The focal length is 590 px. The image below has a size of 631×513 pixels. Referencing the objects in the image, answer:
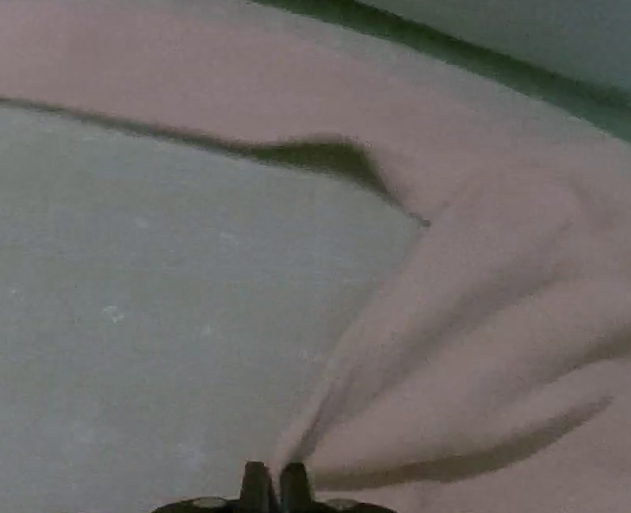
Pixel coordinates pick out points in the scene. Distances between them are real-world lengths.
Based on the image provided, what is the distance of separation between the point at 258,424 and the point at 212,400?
1.7 cm

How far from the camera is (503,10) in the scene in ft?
1.143

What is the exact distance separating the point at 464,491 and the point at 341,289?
9.1 centimetres

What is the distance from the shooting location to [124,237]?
0.704ft

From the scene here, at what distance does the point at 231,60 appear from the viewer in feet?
0.980

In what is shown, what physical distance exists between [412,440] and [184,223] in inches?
4.81

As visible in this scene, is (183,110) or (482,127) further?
(482,127)

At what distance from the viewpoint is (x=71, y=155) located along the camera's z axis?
0.232 meters

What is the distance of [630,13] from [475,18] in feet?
0.349

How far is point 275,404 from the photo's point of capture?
18.7 cm

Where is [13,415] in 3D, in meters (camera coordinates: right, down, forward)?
(-0.094, 0.048, 0.163)

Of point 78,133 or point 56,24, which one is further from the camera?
point 56,24

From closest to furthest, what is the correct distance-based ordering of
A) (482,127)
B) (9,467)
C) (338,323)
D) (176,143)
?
(9,467), (338,323), (176,143), (482,127)

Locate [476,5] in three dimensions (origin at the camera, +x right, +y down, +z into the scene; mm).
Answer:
(105, -164, 349)

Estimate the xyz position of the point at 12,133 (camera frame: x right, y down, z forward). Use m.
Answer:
(-0.131, -0.057, 0.232)

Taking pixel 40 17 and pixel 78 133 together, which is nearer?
pixel 78 133

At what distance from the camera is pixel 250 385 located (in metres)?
0.189

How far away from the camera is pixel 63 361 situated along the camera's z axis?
0.178 m

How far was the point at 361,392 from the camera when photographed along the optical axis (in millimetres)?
164

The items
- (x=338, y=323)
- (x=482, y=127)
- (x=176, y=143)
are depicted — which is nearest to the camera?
(x=338, y=323)

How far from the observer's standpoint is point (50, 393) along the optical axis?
0.170m

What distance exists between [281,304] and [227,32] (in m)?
0.182

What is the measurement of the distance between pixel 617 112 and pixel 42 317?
0.411 metres
